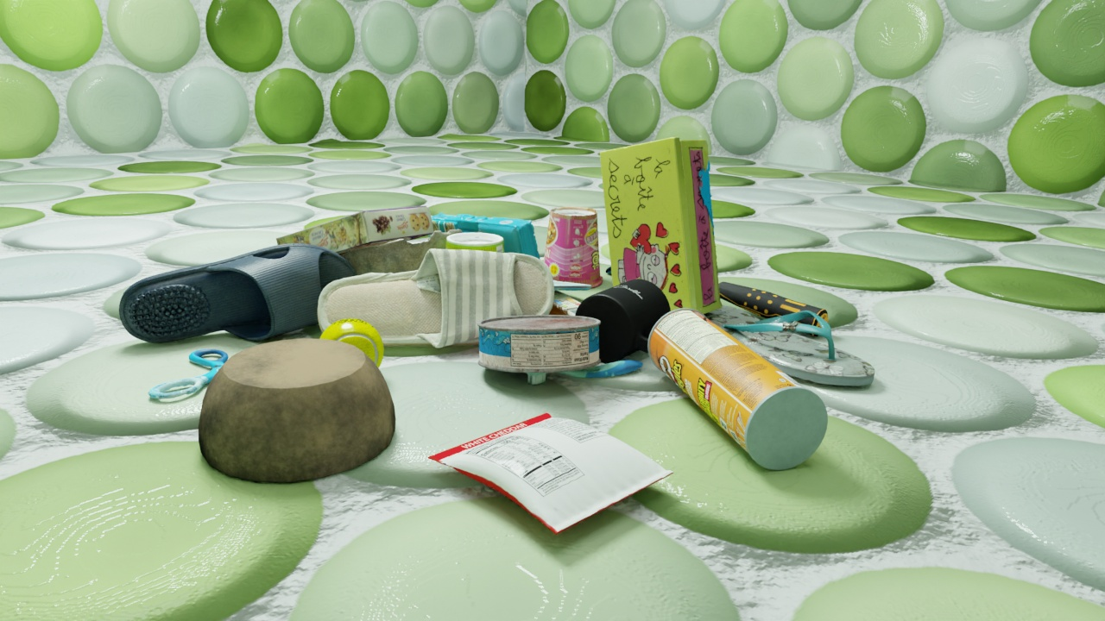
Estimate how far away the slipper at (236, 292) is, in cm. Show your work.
Edges: (123, 327), (354, 270)
True size across the view ≈ 27.1 cm
Apparent size = √((354 − 123)² + (327 − 270)²) = 238 px
Focal length ≈ 790 px
Depth = focal length × true size ÷ apparent size = 790 × 27.1 ÷ 238 = 90.0 cm
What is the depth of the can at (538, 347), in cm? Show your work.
Edges: (478, 346), (599, 342)
True size across the view ≈ 12.7 cm
Apparent size = √((599 − 478)² + (346 − 342)²) = 121 px
Depth = focal length × true size ÷ apparent size = 790 × 12.7 ÷ 121 = 82.9 cm
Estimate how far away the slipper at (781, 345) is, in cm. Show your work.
Edges: (709, 314), (873, 379)
True size across the view ≈ 20.8 cm
Apparent size = √((873 − 709)² + (379 − 314)²) = 176 px
Depth = focal length × true size ÷ apparent size = 790 × 20.8 ÷ 176 = 93.4 cm
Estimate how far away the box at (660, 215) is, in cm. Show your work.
Edges: (659, 140), (673, 308)
True size across the view ≈ 21.4 cm
Apparent size = √((673 − 659)² + (308 − 140)²) = 169 px
Depth = focal length × true size ÷ apparent size = 790 × 21.4 ÷ 169 = 100.0 cm
